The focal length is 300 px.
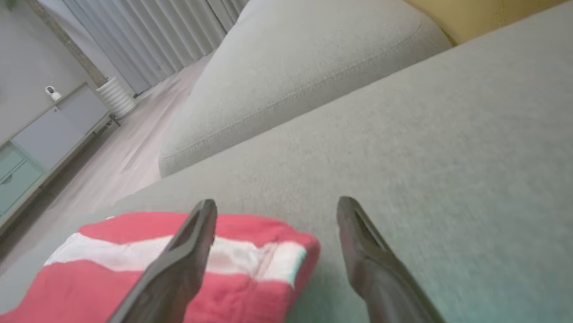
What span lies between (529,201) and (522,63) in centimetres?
12.5

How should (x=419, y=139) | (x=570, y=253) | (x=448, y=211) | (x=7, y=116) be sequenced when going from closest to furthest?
1. (x=570, y=253)
2. (x=448, y=211)
3. (x=419, y=139)
4. (x=7, y=116)

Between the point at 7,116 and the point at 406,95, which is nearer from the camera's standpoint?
the point at 406,95

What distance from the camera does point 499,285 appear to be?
108mm

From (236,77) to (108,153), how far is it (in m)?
2.146

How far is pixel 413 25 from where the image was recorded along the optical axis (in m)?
0.466

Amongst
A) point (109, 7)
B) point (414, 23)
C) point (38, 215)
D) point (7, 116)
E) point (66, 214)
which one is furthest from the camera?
point (109, 7)

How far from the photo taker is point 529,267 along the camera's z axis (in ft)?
0.353

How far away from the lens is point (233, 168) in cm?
28.5

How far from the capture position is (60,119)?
237.0 centimetres

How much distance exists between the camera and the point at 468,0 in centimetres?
40.4

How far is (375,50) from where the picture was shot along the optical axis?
0.453 m

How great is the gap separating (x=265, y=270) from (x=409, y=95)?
0.184 metres

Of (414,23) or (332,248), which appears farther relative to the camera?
(414,23)

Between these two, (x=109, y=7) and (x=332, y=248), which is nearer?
(x=332, y=248)

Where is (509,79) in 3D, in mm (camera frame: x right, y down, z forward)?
(140, -52, 198)

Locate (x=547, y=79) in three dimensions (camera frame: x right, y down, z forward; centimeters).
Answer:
(15.1, -4.8, 18.1)

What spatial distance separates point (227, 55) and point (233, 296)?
0.805 meters

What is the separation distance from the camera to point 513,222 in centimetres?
12.2

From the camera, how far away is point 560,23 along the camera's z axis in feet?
0.746

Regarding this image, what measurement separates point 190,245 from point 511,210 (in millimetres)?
128

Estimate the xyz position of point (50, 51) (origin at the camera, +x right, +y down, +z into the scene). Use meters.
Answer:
(-2.274, -1.066, 2.843)

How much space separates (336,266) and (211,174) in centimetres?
19.1
